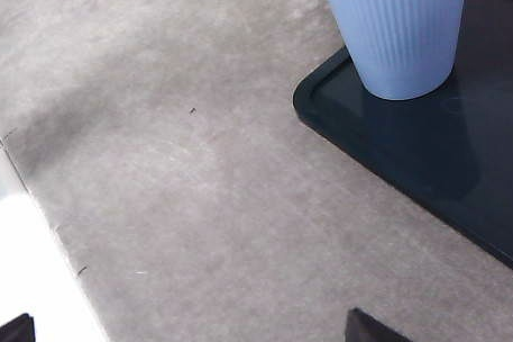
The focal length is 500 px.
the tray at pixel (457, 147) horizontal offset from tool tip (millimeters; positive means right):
153
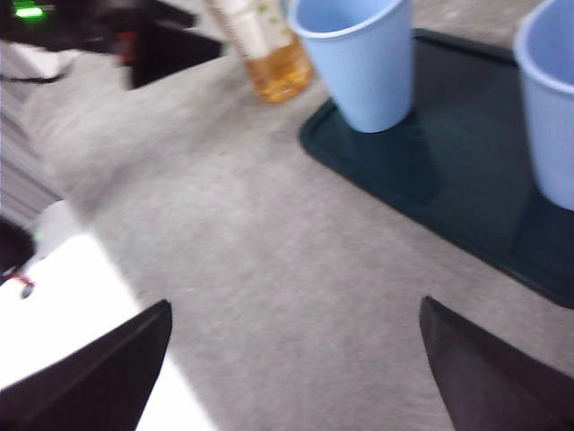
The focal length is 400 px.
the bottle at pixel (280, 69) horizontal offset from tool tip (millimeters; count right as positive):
-14
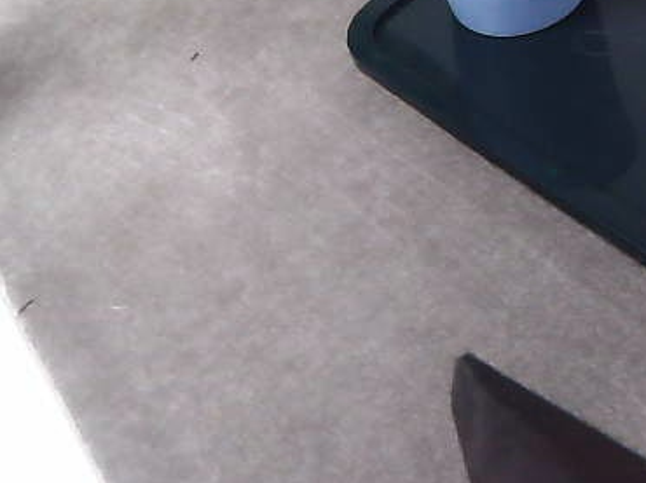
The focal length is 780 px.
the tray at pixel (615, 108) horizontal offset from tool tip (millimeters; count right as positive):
149
